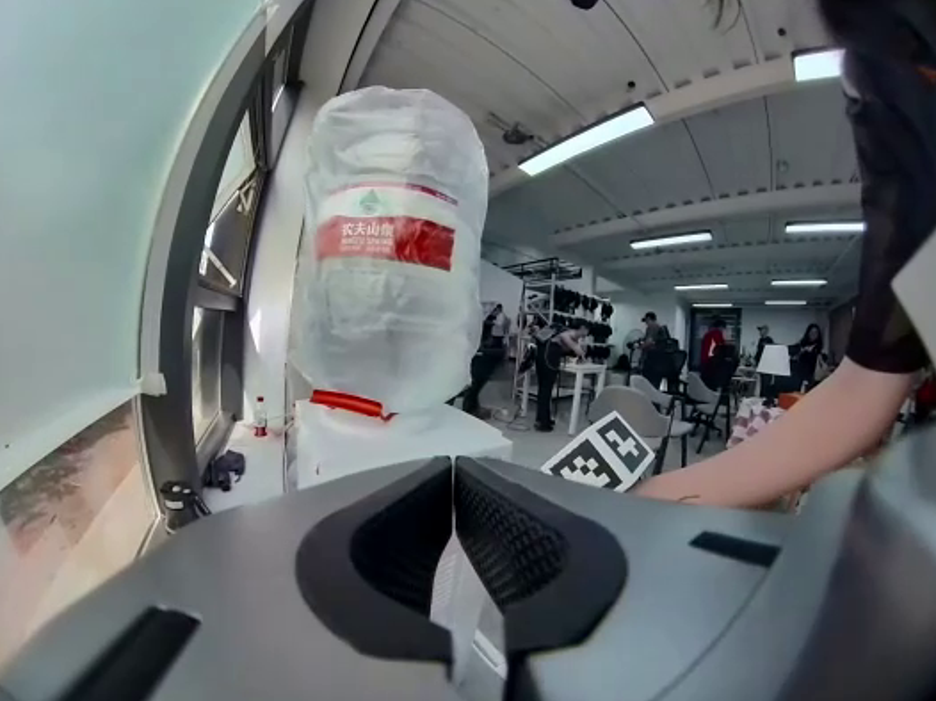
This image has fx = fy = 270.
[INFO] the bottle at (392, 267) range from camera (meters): 0.300
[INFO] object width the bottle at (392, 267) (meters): 0.245
